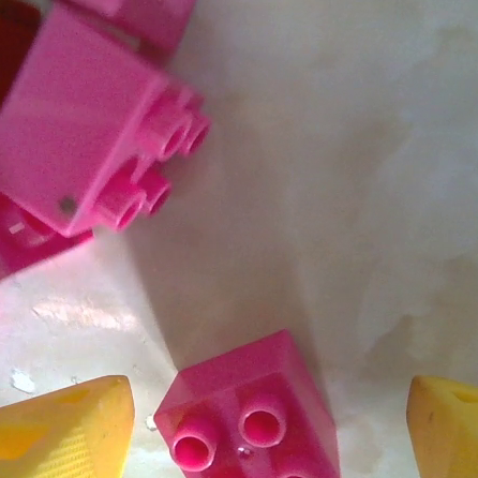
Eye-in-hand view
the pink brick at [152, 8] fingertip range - 8.1 centimeters
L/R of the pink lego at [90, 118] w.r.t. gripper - left
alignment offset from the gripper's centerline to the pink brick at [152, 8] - left 2.1 centimeters, then up 7.7 centimeters
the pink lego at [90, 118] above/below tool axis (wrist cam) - up 6.1 centimeters
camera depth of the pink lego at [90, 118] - 6.6 centimeters
